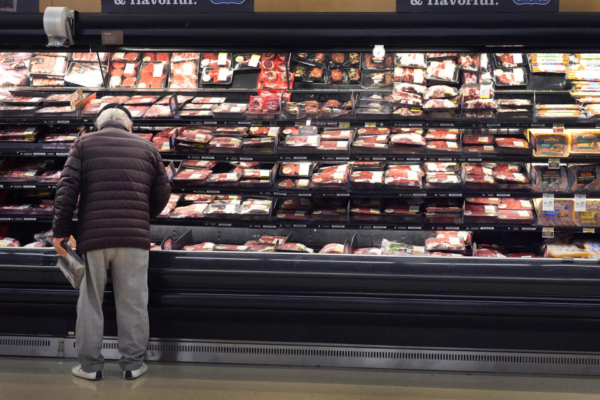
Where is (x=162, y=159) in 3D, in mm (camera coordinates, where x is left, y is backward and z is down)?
(1075, -4957, -316)

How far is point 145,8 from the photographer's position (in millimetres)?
3939

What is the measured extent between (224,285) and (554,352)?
2088 mm

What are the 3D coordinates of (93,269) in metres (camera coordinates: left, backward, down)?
(1.20, -3.69, 0.40)

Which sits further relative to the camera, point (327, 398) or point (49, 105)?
point (49, 105)

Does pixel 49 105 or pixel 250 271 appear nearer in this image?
pixel 250 271

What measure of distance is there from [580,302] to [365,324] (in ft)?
4.29

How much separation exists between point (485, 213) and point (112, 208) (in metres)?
2.69

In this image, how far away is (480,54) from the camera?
16.3 feet

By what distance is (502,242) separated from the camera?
4977 millimetres

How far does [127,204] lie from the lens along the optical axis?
12.1 ft

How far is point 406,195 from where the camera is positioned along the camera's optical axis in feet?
15.1

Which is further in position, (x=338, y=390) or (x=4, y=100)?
(x=4, y=100)

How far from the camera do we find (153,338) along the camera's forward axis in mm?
4117

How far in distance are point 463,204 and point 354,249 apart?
0.89 meters

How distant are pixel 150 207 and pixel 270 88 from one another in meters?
1.60

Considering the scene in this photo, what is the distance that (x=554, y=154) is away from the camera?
4.58m

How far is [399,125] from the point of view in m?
4.64

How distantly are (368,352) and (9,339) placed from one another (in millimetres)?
2344

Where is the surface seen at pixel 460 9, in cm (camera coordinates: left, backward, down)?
(-97, -380, -114)

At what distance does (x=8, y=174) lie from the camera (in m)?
4.96
